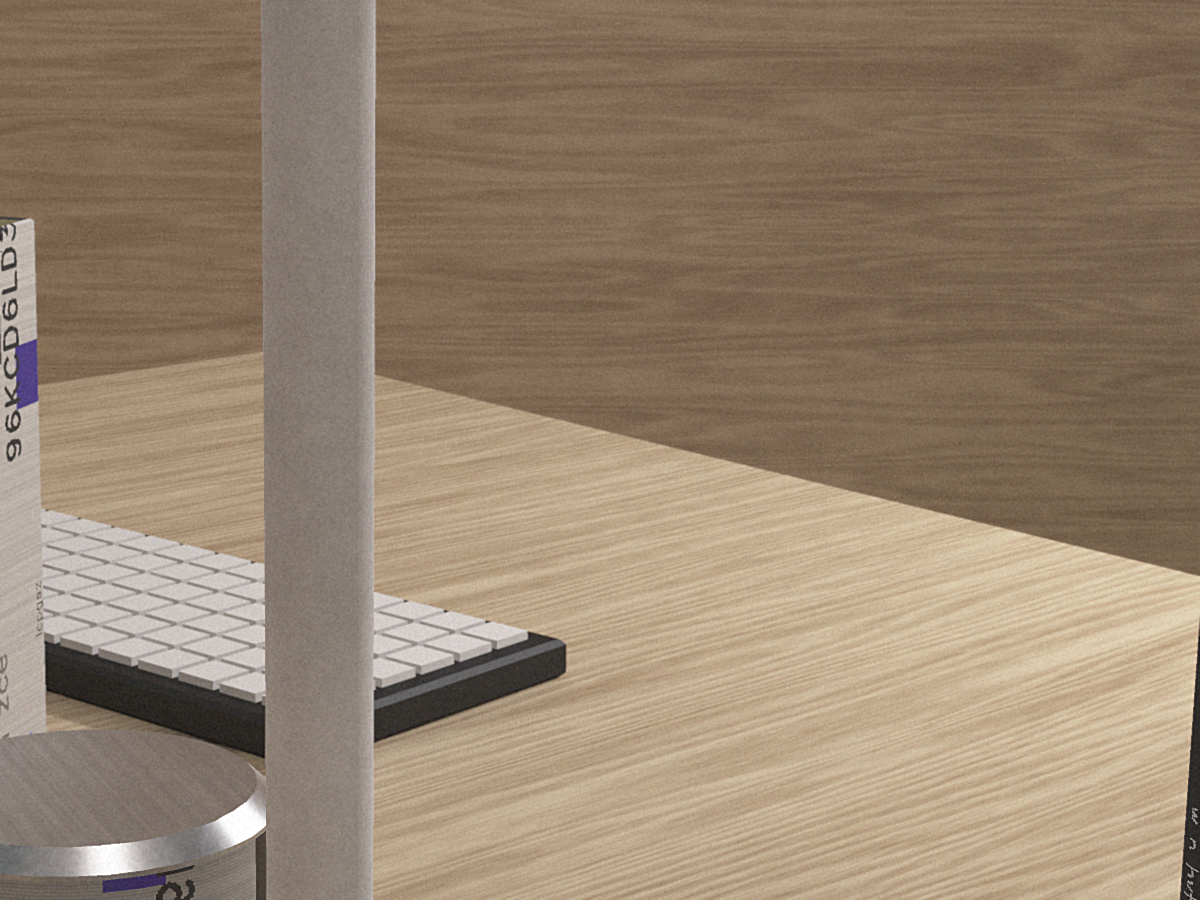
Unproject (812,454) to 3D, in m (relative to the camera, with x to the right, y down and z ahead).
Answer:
(0.263, 0.006, 3.535)

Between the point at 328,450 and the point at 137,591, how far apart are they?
65.1cm

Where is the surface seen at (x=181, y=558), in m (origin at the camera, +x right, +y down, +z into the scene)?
(-0.155, 0.040, 1.054)

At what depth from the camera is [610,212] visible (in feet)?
11.267

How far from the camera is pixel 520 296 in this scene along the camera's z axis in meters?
3.443

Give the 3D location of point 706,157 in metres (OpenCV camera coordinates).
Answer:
(0.128, -0.352, 3.434)

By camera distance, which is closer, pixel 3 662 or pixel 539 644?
pixel 3 662

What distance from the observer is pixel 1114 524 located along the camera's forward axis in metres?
3.607

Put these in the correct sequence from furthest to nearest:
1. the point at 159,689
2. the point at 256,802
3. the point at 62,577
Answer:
1. the point at 62,577
2. the point at 159,689
3. the point at 256,802

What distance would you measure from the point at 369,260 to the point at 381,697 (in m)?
0.543

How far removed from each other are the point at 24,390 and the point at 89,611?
0.228m

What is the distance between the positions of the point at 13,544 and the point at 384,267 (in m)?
2.658

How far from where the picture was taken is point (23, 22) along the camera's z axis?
329.6 centimetres

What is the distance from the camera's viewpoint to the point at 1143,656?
1.016 metres

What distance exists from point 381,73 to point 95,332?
45.8 cm

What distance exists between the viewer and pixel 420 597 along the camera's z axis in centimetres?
107.1

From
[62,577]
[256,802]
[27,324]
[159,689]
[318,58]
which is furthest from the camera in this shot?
[62,577]

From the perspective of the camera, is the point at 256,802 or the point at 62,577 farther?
the point at 62,577

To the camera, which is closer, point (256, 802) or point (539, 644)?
point (256, 802)

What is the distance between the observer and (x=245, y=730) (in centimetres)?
89.0

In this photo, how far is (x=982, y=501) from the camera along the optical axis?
3.578 meters

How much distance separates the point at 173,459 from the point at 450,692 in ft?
1.272

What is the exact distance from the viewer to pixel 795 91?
3.430m
